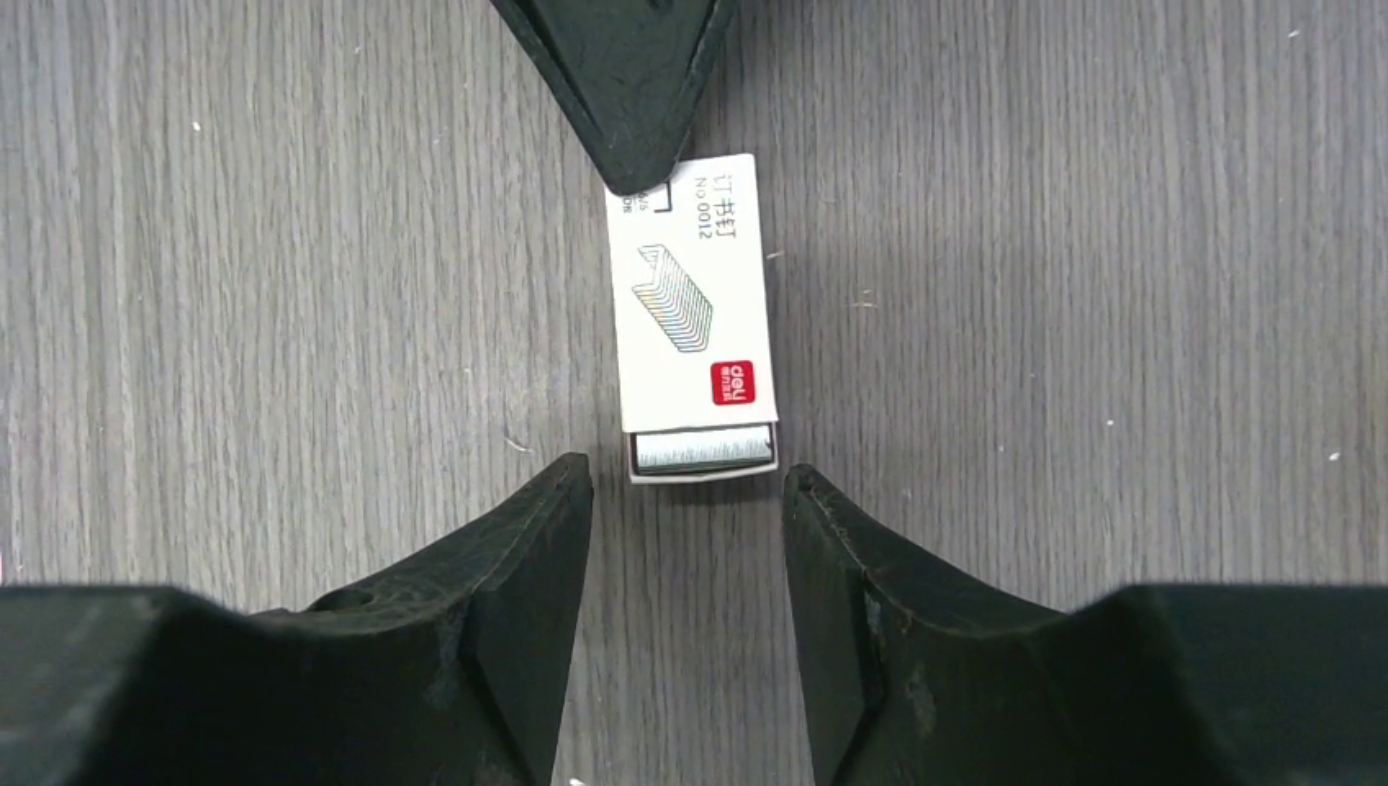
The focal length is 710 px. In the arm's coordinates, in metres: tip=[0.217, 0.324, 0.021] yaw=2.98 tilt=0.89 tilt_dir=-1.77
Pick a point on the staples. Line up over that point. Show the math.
Staples: pixel (706, 449)
Where the gripper would land: (683, 475)
Error right in the picture ≈ 0.005 m
Error up in the picture ≈ 0.006 m
Picture right, in the arm's axes = (cos(yaw), sin(yaw)) = (cos(2.98), sin(2.98)) = (-0.987, 0.161)
Picture up, in the arm's axes = (-sin(yaw), cos(yaw)) = (-0.161, -0.987)
Move = error right × picture right + error up × picture up = 0.005 × (-0.987, 0.161) + 0.006 × (-0.161, -0.987) = (-0.006, -0.005) m
Target = tip + move = (0.217, 0.324) + (-0.006, -0.005) = (0.211, 0.319) m
Length of the move = √((-0.006)² + (-0.005)²) = 0.008 m
Lined up to begin with (within 0.02 m)? 0.008 < 0.02, so yes
